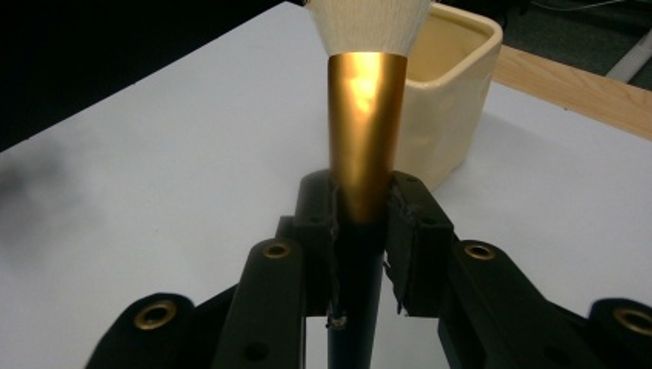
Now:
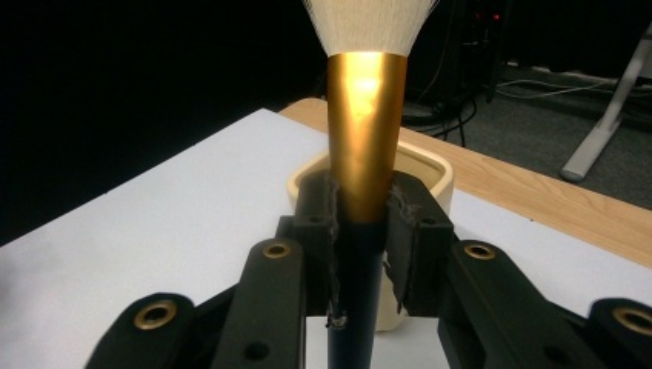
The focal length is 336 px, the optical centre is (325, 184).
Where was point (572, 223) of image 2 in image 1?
[606, 116]
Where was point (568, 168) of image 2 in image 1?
hidden
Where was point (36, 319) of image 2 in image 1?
[90, 188]
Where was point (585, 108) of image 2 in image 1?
[630, 22]
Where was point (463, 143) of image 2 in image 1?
hidden
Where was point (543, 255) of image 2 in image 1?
[573, 140]
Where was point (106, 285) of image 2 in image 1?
[149, 162]
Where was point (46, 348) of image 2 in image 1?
[105, 210]
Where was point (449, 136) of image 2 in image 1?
hidden
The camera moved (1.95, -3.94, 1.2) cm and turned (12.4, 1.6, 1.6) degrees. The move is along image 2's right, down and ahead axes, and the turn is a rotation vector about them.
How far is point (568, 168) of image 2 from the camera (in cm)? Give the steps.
In image 1: hidden, so can't triangulate
Depth: about 120.1 cm
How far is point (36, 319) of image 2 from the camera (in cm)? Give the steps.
In image 1: (90, 188)
Lens distortion: small
Without the rotation = (90, 188) rotated by (-12.4, -1.6, -1.6) degrees = (70, 270)
Parallax in y = 270 - 319 = -49 px
Pixels from centre = 270 - 184 = 86 px
Depth = (focal length * move down - pixels from centre * move ahead) / parallax = (336 * (-3.94) - 86 * 1.2) / (-49) = (-1323.84 - 103.2) / (-49) = -1427.04 / (-49) = 29.1 cm
